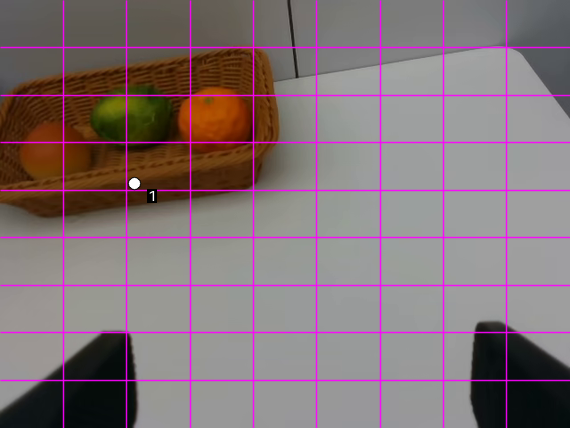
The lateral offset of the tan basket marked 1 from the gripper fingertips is 145 millimetres to the left.
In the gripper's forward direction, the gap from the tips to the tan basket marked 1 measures 389 millimetres.
